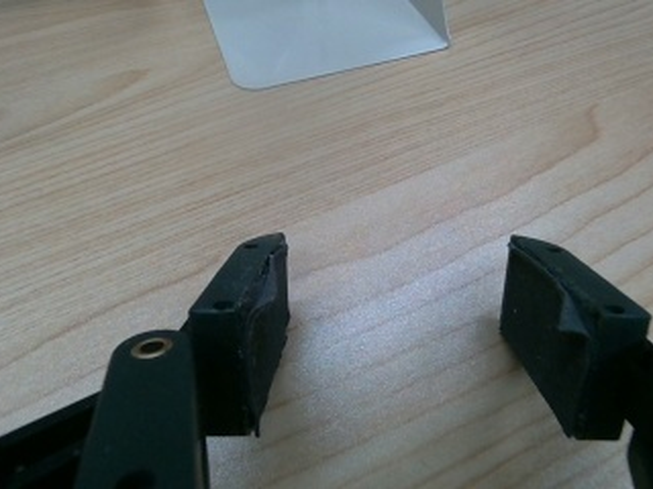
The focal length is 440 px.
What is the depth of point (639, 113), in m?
0.15
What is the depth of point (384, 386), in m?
0.10
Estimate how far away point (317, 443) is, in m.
0.09
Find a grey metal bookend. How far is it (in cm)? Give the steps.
Pixel: (288, 39)
Opposite edges: (221, 44), (447, 44)
Size in the image = 447 - 221 = 226 px
True size ≈ 9.0 cm
Distance from the camera = focal length * true size / size in the image = 440 * 9.0 / 226 = 17.5 cm
